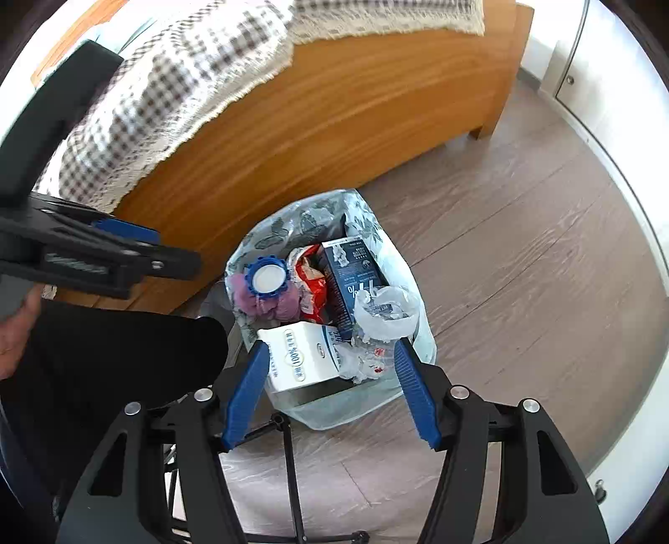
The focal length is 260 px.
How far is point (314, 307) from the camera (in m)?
0.329
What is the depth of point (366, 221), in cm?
30.4
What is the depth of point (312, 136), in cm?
31.2
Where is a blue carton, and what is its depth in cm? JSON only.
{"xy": [347, 265], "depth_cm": 33.6}
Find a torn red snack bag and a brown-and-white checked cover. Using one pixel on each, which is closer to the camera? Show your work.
Torn red snack bag: pixel (307, 278), depth: about 34.6 cm
Brown-and-white checked cover: pixel (168, 91), depth: about 15.5 cm
Comparison: 15.5 < 34.6
Closer: brown-and-white checked cover
